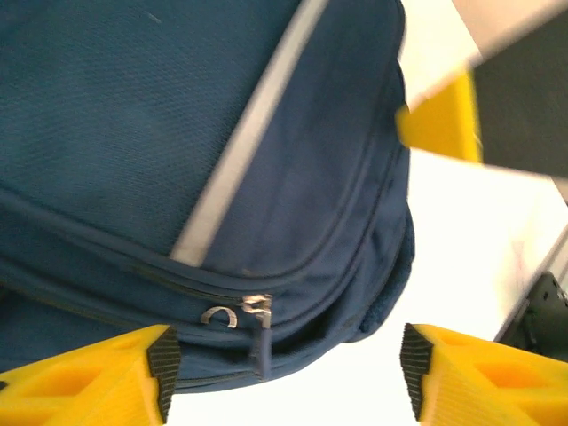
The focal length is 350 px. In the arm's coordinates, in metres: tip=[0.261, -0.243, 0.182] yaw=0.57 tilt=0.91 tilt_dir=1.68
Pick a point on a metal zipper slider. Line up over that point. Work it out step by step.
Metal zipper slider: at (257, 305)
Where the gripper would land: (206, 340)
Offset right in the image ~ 0.014 m
Offset up in the image ~ 0.013 m
Image right, in the arm's axes = (cos(yaw), sin(yaw)) = (cos(0.57), sin(0.57)) = (0.842, 0.540)
Image up, in the arm's axes = (-sin(yaw), cos(yaw)) = (-0.540, 0.842)
Move = offset right * image right + offset up * image up = 0.014 * (0.842, 0.540) + 0.013 * (-0.540, 0.842) = (0.005, 0.019) m
Goal = tip + move = (0.261, -0.243) + (0.005, 0.019) = (0.266, -0.224) m
Length of the move = sqrt(0.005**2 + 0.019**2) = 0.01965 m
Lined up to begin with (within 0.02 m)? 0.01965 < 0.02, so yes
